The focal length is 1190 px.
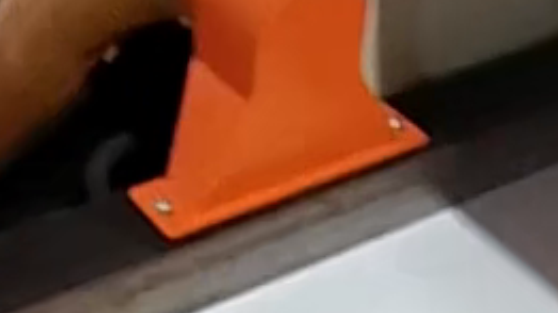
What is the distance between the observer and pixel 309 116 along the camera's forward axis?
2.195ft

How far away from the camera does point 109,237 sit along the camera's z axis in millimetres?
660

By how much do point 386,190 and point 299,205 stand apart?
0.192 feet

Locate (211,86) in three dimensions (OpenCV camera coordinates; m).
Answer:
(-0.038, -0.039, 0.667)

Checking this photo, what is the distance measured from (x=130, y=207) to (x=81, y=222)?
30 millimetres

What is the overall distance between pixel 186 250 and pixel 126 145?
7.31 inches

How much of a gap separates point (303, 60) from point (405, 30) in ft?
0.516

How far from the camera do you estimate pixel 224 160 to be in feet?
2.181

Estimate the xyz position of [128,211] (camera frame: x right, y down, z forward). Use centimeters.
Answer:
(-8.5, 3.1, 67.1)

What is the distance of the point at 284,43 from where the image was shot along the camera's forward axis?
646 millimetres

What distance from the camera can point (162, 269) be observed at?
2.133 feet

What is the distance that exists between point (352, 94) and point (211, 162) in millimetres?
92

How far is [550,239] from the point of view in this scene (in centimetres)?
85.3

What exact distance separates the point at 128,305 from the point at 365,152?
0.172 meters

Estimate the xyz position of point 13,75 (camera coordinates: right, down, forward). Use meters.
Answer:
(-0.200, -0.061, 0.896)

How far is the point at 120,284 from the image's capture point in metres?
0.641

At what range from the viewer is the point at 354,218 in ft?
2.266

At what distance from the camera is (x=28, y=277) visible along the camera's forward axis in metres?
0.640
